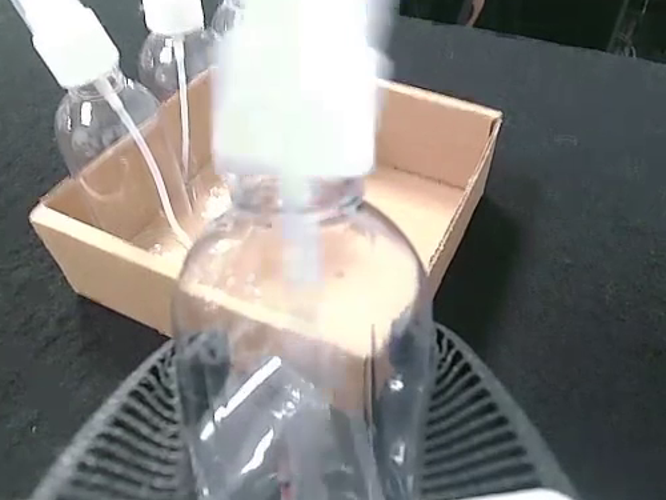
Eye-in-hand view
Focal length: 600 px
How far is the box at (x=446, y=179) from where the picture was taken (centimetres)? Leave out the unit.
38.0
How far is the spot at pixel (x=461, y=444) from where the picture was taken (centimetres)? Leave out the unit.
9.5
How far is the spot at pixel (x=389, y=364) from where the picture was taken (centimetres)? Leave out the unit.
10.1
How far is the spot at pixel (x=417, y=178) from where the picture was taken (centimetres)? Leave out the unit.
38.8
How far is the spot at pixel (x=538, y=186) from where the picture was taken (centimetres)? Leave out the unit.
36.7
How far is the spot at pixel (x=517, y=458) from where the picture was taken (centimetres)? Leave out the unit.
9.0
